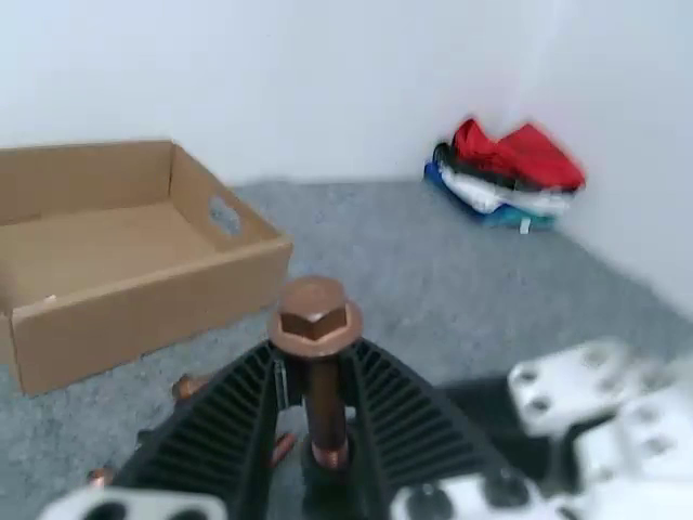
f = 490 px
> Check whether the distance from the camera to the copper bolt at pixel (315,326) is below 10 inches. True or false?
true
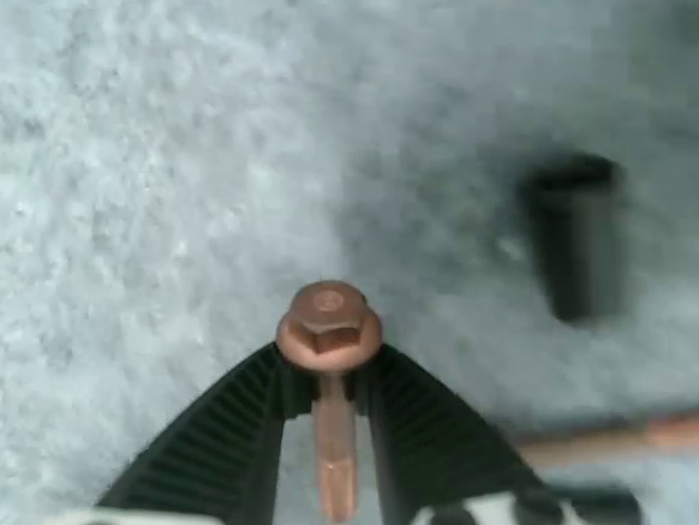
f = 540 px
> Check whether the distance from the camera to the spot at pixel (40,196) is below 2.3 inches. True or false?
false
